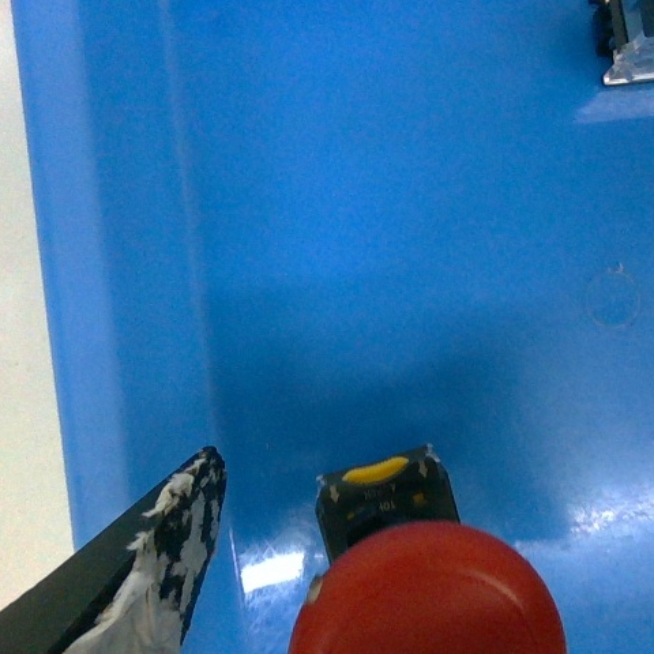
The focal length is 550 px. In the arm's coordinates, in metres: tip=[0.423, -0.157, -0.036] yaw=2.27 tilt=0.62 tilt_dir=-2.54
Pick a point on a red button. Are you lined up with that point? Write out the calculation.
Red button: at (427, 592)
Where the gripper would land, going straight down: (436, 447)
Offset right in the picture ≈ -0.009 m
Offset up in the picture ≈ -0.012 m
Picture right, in the arm's axes = (cos(yaw), sin(yaw)) = (cos(2.27), sin(2.27)) = (-0.644, 0.765)
Picture up, in the arm's axes = (-sin(yaw), cos(yaw)) = (-0.765, -0.644)
Move = offset right × picture right + offset up × picture up = -0.009 × (-0.644, 0.765) + (-0.012) × (-0.765, -0.644) = (0.015, 0.001) m
Target = tip + move = (0.423, -0.157) + (0.015, 0.001) = (0.438, -0.156) m
Length of the move = √(0.015² + 0.001²) = 0.015 m
Lined up (within 0.02 m)? 0.015 < 0.02, so yes
